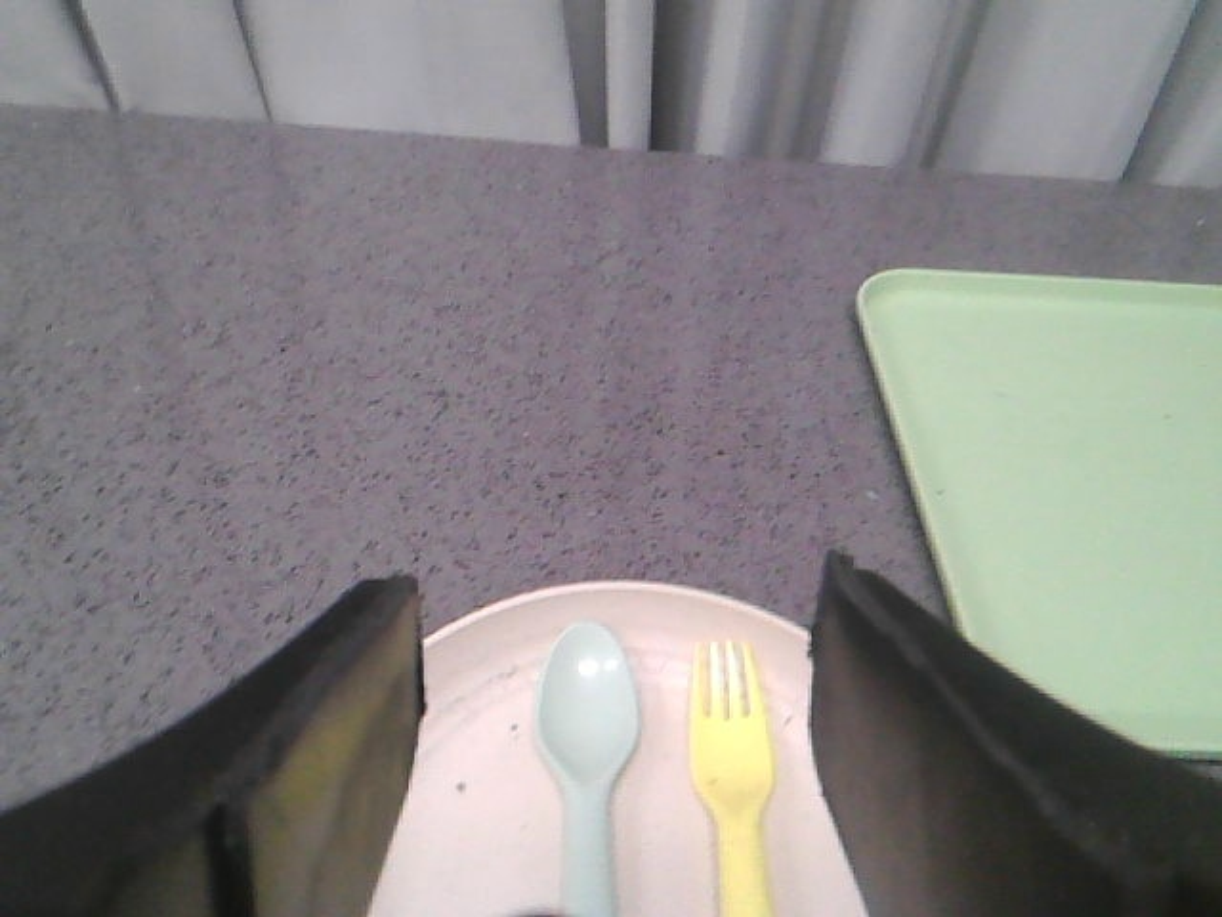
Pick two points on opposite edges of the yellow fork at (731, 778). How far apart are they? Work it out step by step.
Physical size ≈ 2.6 cm
Opposite edges: (692, 778), (776, 778)
Apparent size = 776 - 692 = 84 px
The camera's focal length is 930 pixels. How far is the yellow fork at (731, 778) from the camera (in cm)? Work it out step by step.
Depth = focal length * physical size / apparent size = 930 * 2.6 / 84 = 28.8 cm
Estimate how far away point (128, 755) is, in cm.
7.4
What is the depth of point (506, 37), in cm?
54.9
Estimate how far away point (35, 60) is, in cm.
56.4
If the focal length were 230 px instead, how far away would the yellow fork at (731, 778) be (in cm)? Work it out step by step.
Depth = focal length * physical size / apparent size = 230 * 2.6 / 84 = 7.1 cm
